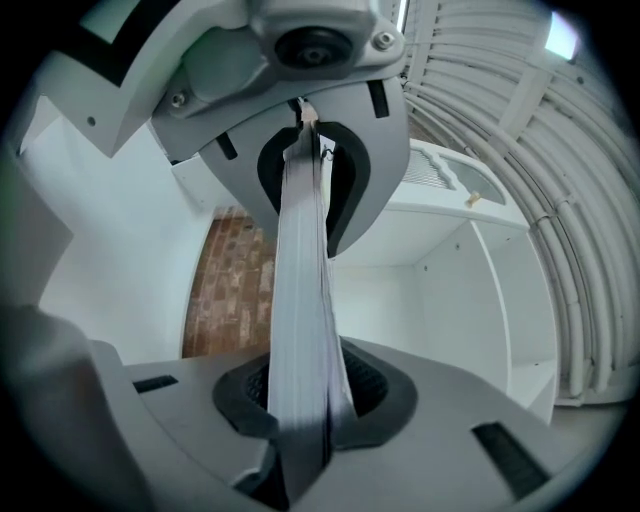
How distant is the point at column 339, row 126 from the point at column 366, row 218 in centimetres?
Answer:
6 cm
How distant is the point at column 193, row 249 from the point at column 237, row 332 in centimetres?
Answer:
34 cm
How distant is the point at column 231, row 160 from the point at column 292, row 233 in centimetres?
Answer:
5 cm
quick q: the point at column 366, row 218 under 5 cm from the cam?
Answer:
no
Tell me how far into the scene the point at column 339, row 126 sits, measured from the camera. Give it in centimetres.
Answer:
5 cm
Of the point at column 292, row 233 and the point at column 237, row 332, which is a longer way from the camera?
Answer:
the point at column 237, row 332
The point at column 193, row 249 or the point at column 231, row 160: which one is nearer the camera?
Answer:
the point at column 231, row 160
